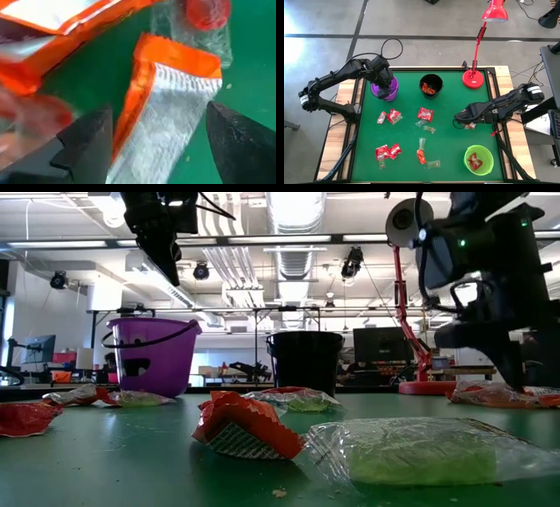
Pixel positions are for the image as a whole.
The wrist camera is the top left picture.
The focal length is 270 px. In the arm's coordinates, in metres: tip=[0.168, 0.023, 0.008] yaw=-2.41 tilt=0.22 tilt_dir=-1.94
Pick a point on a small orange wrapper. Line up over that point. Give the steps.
Small orange wrapper: at (163, 118)
Going straight down, the gripper lands at: (165, 113)
Error right in the picture ≈ -0.001 m
Error up in the picture ≈ -0.002 m
Picture right, in the arm's axes = (cos(yaw), sin(yaw)) = (cos(-2.41), sin(-2.41)) = (-0.744, -0.668)
Picture up, in the arm's axes = (-sin(yaw), cos(yaw)) = (0.668, -0.744)
Move = error right × picture right + error up × picture up = -0.001 × (-0.744, -0.668) + (-0.002) × (0.668, -0.744) = (-0.001, 0.002) m
Target = tip + move = (0.168, 0.023) + (-0.001, 0.002) = (0.167, 0.025) m
Distance to move = √((-0.001)² + 0.002²) = 0.002 m
Lined up before the move (within 0.02 m)? 0.002 < 0.02, so yes
